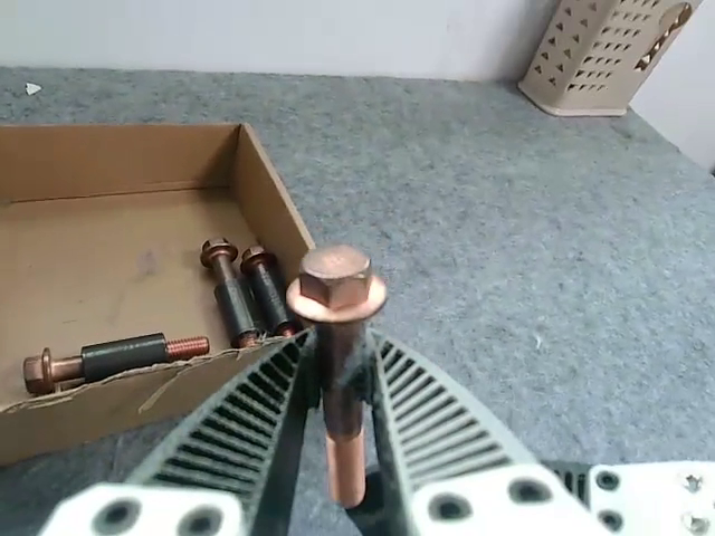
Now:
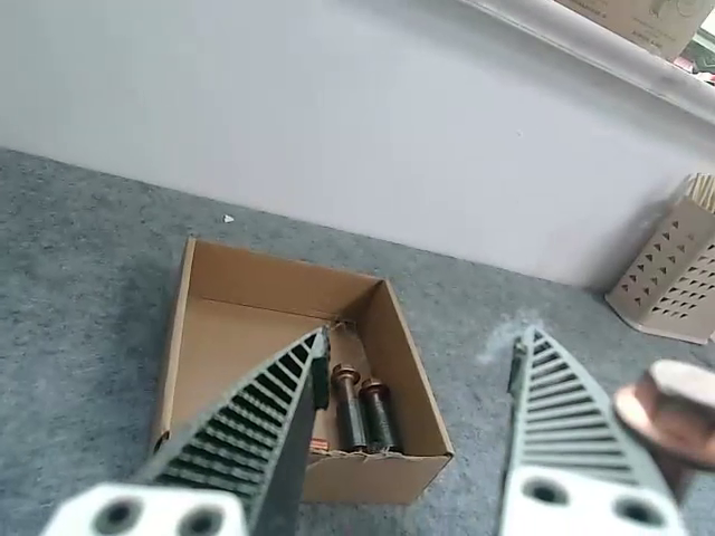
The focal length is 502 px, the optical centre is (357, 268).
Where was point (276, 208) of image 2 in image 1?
[96, 60]
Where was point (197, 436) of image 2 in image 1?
on the gripper
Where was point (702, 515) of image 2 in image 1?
[633, 294]
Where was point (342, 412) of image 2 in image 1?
[222, 297]
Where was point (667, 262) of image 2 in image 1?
[579, 28]
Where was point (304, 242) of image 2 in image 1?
[145, 98]
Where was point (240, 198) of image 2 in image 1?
[43, 57]
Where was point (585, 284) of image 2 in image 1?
[495, 76]
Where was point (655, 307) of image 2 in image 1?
[570, 85]
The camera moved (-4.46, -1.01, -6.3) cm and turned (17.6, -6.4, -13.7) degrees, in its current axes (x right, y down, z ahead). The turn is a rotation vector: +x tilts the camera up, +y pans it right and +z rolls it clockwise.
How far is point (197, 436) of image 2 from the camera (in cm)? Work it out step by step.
Same point in image 1: it moves with the camera, so can't triangulate
Estimated depth: about 9.2 cm
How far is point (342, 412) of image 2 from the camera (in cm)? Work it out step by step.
Same point in image 1: (222, 297)
Lens distortion: small
Without the rotation = (222, 297) rotated by (-17.6, 6.4, 13.7) degrees = (253, 427)
Shift in x = 253 - 342 = -89 px
Pixels from centre = 253 - 357 = -104 px
Depth = (focal length * move right - pixels from centre * move ahead) / shift = (502 * (-4.46) - (-104) * (-6.3)) / (-89) = (-2238.92 - 655.2) / (-89) = -2894.12 / (-89) = 32.5 cm
